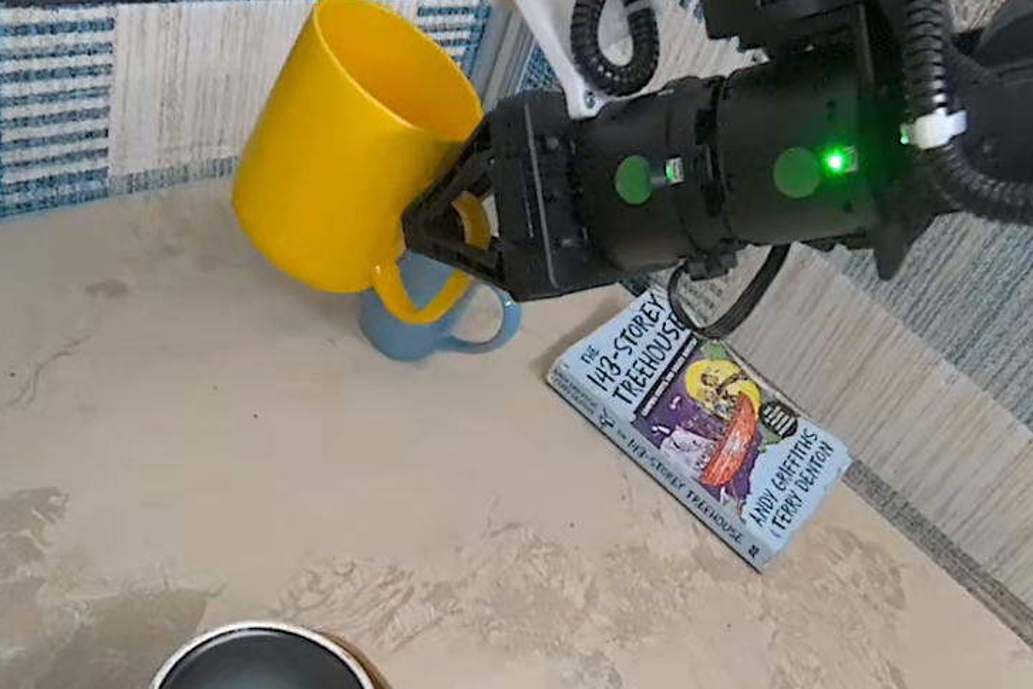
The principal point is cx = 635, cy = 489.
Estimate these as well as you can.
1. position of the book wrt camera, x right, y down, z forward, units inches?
(1.9, -2.3, 26.9)
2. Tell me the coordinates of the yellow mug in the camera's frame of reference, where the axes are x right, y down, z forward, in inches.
(-3.3, -5.1, 14.8)
